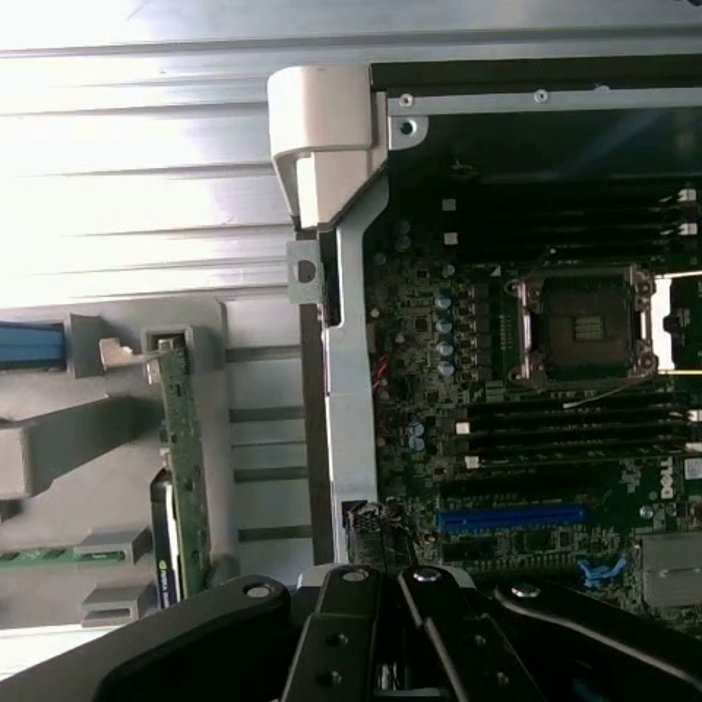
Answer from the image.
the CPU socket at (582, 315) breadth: 8.2 cm
